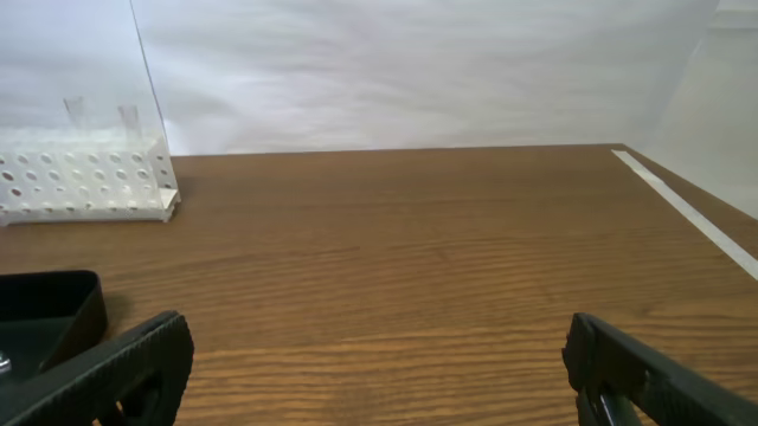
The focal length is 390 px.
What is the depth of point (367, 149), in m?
0.640
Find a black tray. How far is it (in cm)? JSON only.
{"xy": [53, 320], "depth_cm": 31.2}
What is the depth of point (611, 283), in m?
0.381
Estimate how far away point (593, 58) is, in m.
0.611
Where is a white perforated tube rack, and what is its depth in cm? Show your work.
Position in the image: (77, 176)
Edge pixels: (89, 131), (89, 219)
Span in the image = 219 − 131 = 88 px
Real span ≈ 9.7 cm
Distance = focal length × real span ÷ span in the image = 390 × 9.7 ÷ 88 = 43.0 cm
